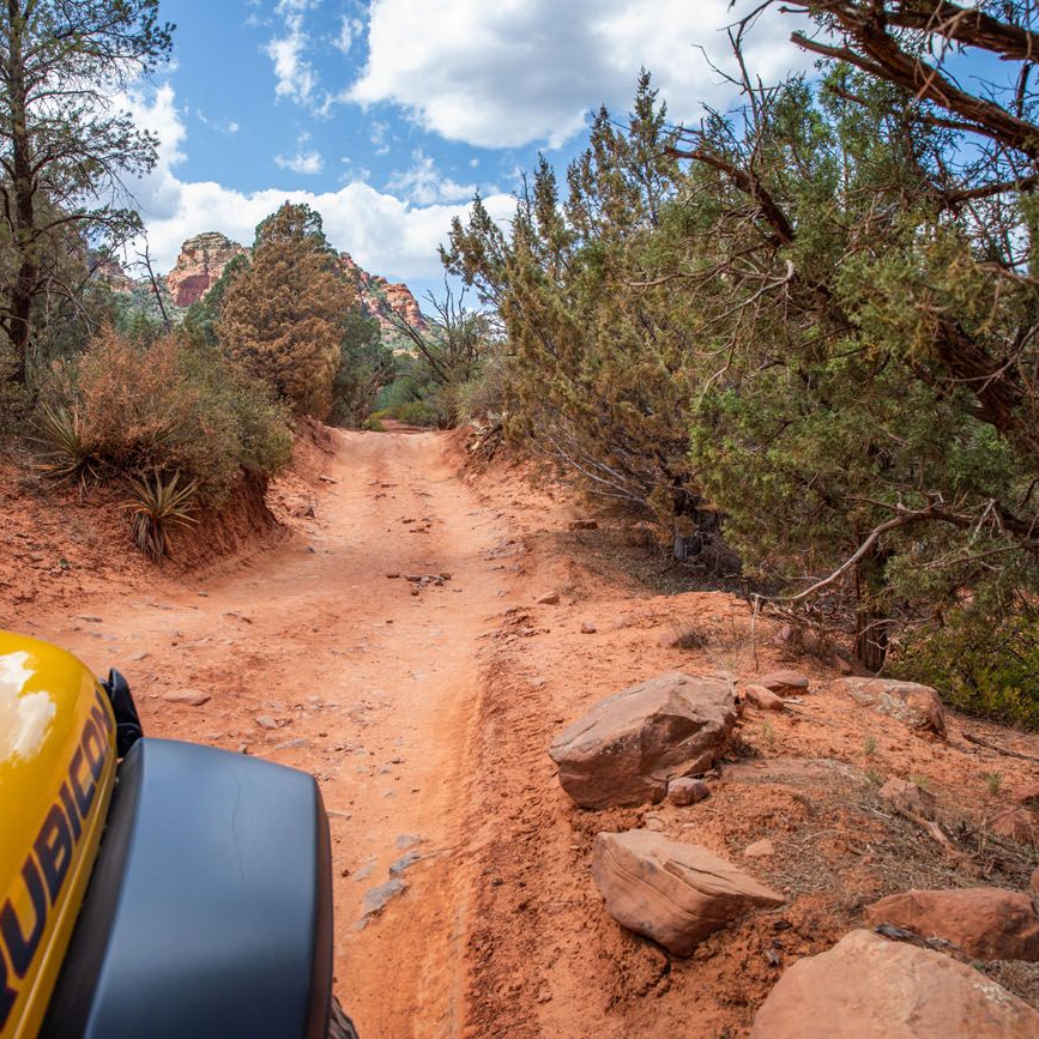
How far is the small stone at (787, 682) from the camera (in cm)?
497.3
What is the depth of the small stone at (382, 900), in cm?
363.1
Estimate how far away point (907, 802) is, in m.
3.46
